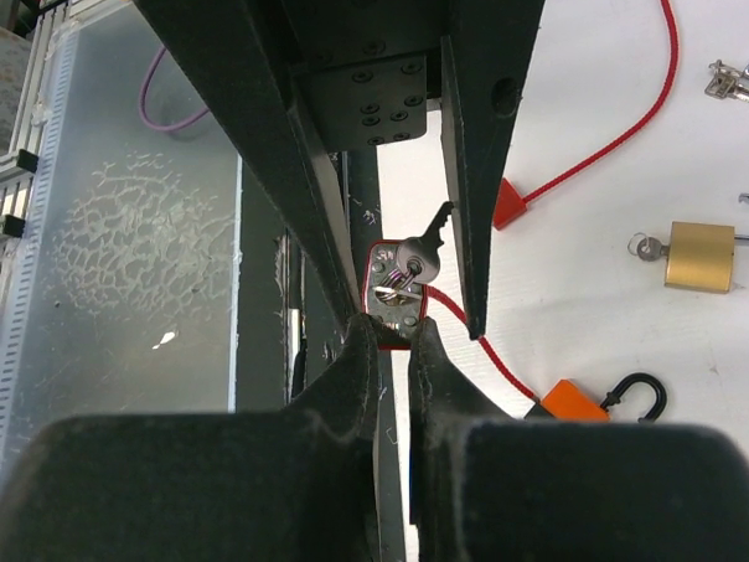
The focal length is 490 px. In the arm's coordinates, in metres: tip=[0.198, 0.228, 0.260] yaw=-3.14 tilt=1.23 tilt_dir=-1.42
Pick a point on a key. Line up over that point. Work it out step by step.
Key: at (417, 252)
Spot straight below the gripper: (524, 392)
Gap right in the picture ~ 0.007 m, after correcting for the viewing angle (in raw pixels, the point is left of the landing spot)
Gap up in the picture ~ 0.023 m
Picture right, in the arm's axes = (cos(yaw), sin(yaw)) = (cos(-3.14), sin(-3.14)) = (-1.000, -0.002)
Picture up, in the arm's axes = (-sin(yaw), cos(yaw)) = (0.002, -1.000)
Move = gap right * picture right + gap up * picture up = 0.007 * (-1.000, -0.002) + 0.023 * (0.002, -1.000) = (-0.007, -0.023) m
Goal = tip + move = (0.198, 0.228) + (-0.007, -0.023) = (0.191, 0.205) m
Length of the move = sqrt((-0.007)**2 + (-0.023)**2) = 0.024 m
Lined up already (within 0.02 m)? 0.024 >= 0.02, so no
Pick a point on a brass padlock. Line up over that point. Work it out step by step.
Brass padlock: at (701, 248)
Spot straight below the gripper: (524, 392)
Gap right in the picture ~ 0.132 m
Gap up in the picture ~ 0.093 m
Picture right, in the arm's axes = (cos(yaw), sin(yaw)) = (cos(-3.14), sin(-3.14)) = (-1.000, -0.002)
Picture up, in the arm's axes = (-sin(yaw), cos(yaw)) = (0.002, -1.000)
Move = gap right * picture right + gap up * picture up = 0.132 * (-1.000, -0.002) + 0.093 * (0.002, -1.000) = (-0.132, -0.093) m
Goal = tip + move = (0.198, 0.228) + (-0.132, -0.093) = (0.066, 0.135) m
Length of the move = sqrt((-0.132)**2 + (-0.093)**2) = 0.161 m
Lined up already (within 0.02 m)? 0.161 >= 0.02, so no
